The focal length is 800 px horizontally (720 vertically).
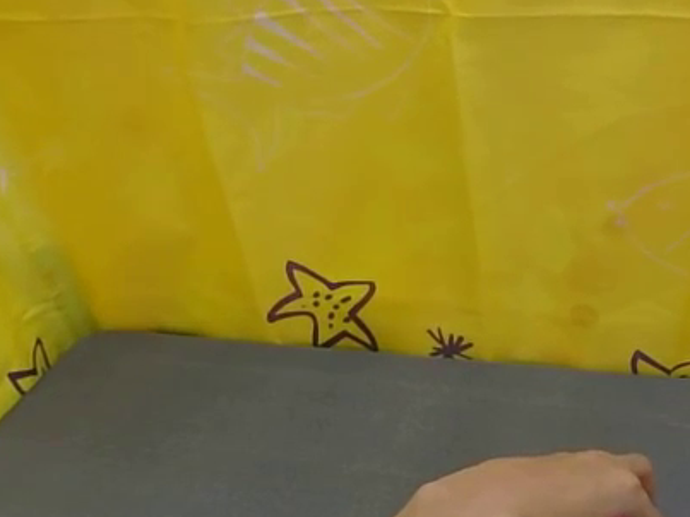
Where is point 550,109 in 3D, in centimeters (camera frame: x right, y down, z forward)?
(13.3, -10.7, 51.2)

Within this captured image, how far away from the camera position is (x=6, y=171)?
69.3cm

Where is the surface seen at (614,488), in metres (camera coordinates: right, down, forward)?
(0.141, 0.135, 0.394)

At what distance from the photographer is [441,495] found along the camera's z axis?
1.265ft

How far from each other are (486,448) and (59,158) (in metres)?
0.408

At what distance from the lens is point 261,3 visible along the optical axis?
0.542m

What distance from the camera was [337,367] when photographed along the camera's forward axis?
66.5 centimetres

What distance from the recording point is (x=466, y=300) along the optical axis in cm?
62.6

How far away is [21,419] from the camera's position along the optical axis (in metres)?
0.658

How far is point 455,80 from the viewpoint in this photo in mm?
529

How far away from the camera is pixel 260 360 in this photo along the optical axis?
0.679 meters

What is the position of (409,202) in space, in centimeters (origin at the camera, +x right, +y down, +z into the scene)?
(4.8, -4.6, 59.3)

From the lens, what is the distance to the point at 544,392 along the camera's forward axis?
24.29 inches
